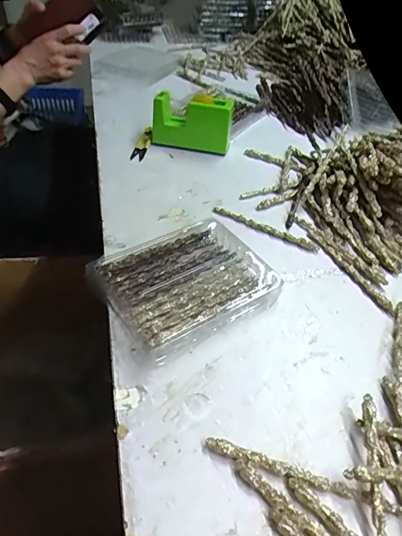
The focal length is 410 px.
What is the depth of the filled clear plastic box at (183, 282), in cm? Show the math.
Edge pixels: (124, 331), (259, 257)
Actual size ≈ 17.6 cm
Size in the image = √((259 - 124)² + (331 - 257)²) = 154 px
Depth = focal length × actual size / size in the image = 410 × 17.6 / 154 = 46.9 cm
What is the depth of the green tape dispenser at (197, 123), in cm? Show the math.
Edge pixels: (152, 116), (230, 128)
Actual size ≈ 13.4 cm
Size in the image = √((230 - 152)² + (128 - 116)²) = 79 px
Depth = focal length × actual size / size in the image = 410 × 13.4 / 79 = 69.5 cm
